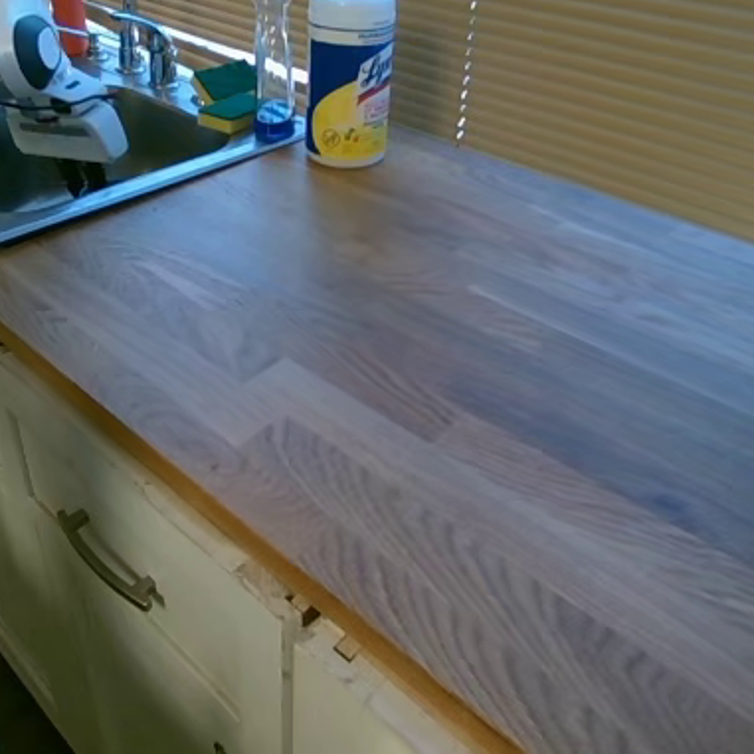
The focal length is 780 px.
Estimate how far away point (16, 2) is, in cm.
93.8
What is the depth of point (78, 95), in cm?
101.3
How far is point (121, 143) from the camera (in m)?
1.054
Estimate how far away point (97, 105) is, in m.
1.026
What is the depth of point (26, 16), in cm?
93.5
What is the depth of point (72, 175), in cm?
113.5
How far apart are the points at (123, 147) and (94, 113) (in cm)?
6.0
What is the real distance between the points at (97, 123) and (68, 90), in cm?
5.9
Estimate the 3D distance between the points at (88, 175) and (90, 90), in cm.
13.7
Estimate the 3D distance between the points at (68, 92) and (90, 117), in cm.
4.4
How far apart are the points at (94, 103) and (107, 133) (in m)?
0.042
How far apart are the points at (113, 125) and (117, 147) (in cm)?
2.9
